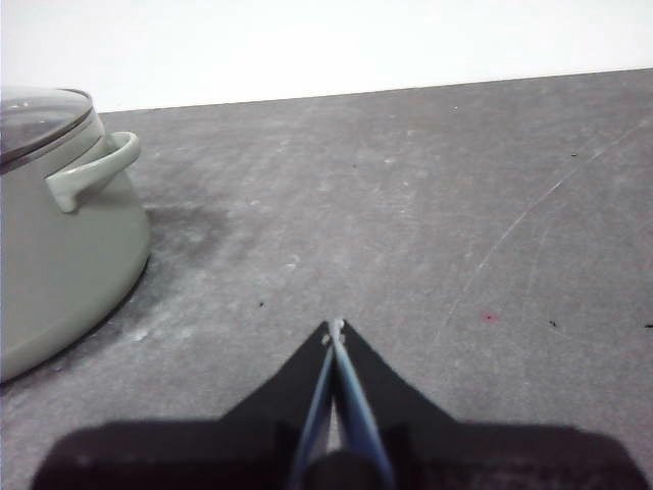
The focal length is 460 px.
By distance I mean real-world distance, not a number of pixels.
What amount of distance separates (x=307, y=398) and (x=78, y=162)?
270 mm

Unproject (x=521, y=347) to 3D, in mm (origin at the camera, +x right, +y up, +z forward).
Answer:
(110, -61, 272)

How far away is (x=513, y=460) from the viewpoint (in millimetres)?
53

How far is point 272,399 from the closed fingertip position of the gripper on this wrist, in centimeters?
4.9

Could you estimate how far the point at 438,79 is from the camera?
0.728 m

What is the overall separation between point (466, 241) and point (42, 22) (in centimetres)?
84.8

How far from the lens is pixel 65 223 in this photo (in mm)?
285

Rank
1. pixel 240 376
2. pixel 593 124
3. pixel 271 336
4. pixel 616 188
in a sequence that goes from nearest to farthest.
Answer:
pixel 240 376 → pixel 271 336 → pixel 616 188 → pixel 593 124

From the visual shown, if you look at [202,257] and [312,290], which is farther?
[202,257]

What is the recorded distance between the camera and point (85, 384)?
0.297m

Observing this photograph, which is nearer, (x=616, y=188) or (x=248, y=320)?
(x=248, y=320)

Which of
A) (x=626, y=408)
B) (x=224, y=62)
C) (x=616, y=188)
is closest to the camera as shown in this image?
(x=626, y=408)

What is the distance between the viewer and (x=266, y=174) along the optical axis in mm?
537

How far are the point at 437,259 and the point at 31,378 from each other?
0.296 metres

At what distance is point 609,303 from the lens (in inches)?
11.46

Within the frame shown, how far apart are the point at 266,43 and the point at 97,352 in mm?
591

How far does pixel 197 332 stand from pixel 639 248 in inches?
12.59

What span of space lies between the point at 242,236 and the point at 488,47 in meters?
0.498

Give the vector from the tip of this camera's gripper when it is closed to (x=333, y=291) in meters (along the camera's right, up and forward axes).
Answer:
(-0.001, -0.010, 0.207)

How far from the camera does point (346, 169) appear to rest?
0.517 m

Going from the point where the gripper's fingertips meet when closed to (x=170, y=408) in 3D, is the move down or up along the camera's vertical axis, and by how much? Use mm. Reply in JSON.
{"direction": "down", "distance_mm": 71}

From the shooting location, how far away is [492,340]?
0.280 m

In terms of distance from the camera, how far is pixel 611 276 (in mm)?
311

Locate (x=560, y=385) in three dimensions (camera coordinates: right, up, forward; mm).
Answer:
(121, -76, 248)

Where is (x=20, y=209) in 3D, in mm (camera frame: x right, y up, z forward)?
(-178, 19, 263)

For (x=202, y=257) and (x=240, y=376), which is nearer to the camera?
(x=240, y=376)

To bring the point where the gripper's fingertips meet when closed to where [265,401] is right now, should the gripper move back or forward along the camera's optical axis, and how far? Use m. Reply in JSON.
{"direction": "back", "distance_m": 0.048}
